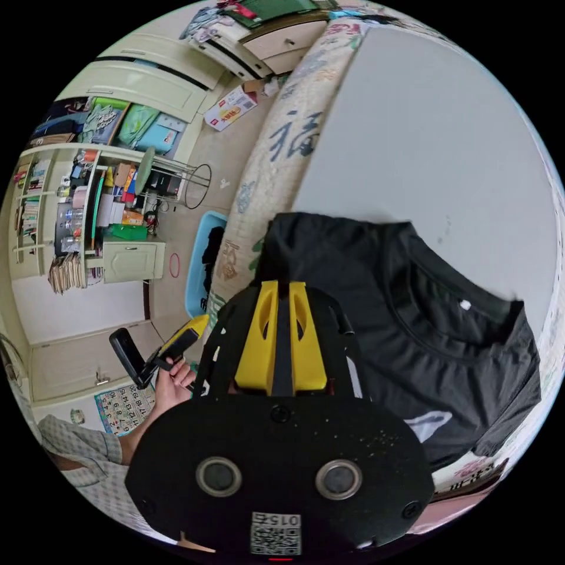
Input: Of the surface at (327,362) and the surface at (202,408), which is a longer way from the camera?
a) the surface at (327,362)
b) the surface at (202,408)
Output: a)
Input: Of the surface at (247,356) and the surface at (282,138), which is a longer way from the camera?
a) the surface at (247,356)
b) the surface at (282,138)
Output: b)
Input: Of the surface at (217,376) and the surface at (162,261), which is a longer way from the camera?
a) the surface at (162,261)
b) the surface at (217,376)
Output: a)
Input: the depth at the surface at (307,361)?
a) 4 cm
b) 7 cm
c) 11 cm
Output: b)
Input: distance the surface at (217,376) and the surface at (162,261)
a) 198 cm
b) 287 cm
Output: a)
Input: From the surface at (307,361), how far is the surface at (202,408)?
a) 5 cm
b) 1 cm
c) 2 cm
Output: a)
